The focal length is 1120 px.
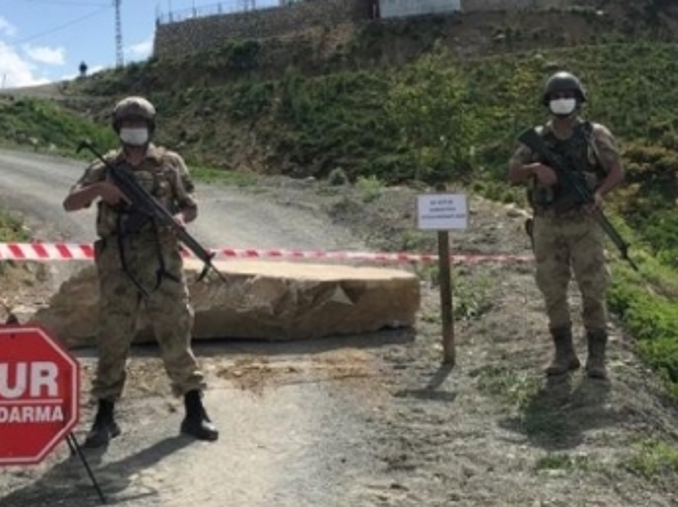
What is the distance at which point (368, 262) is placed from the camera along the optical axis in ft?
46.9

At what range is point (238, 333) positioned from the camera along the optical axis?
10292 millimetres

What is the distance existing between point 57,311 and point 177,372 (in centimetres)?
328

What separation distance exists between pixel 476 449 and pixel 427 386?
1.77m

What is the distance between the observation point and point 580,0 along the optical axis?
61.9 meters

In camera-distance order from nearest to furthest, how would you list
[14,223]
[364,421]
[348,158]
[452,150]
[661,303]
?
[364,421] < [661,303] < [14,223] < [452,150] < [348,158]

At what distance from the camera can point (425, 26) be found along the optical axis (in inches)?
2290

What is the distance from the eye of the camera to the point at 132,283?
7.05 metres

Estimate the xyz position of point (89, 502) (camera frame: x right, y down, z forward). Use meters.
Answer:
(-1.33, 1.31, 5.97)

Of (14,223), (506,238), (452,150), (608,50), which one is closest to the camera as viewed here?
(506,238)

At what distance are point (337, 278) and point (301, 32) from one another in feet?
171

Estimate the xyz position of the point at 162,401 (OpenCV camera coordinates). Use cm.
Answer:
(-132, 110, 836)

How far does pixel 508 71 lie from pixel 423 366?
1729 inches

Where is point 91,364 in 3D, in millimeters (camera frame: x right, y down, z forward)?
(-2103, 939, 9483)

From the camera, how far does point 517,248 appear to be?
46.2 feet

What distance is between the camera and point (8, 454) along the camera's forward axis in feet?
19.5

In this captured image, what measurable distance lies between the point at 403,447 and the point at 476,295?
4741 mm

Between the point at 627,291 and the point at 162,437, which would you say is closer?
the point at 162,437

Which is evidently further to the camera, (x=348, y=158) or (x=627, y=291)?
(x=348, y=158)

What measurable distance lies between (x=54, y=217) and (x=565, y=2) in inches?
1853

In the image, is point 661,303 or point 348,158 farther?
point 348,158

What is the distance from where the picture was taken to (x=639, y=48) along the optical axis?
56.8m

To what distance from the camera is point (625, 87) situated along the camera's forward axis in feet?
168
